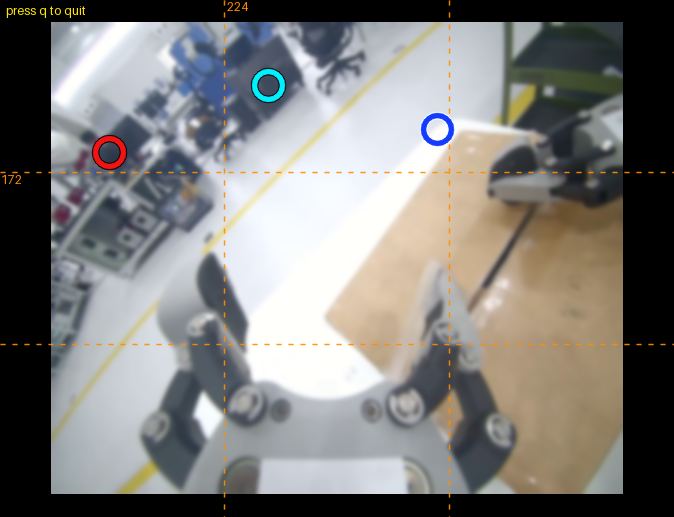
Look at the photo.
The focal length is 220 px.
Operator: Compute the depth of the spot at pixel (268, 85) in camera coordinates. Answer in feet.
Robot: 9.0
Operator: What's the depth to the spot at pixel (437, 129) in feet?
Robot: 1.7
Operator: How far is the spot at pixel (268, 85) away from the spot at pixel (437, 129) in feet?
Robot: 10.5
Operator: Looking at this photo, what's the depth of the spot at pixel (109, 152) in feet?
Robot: 7.3
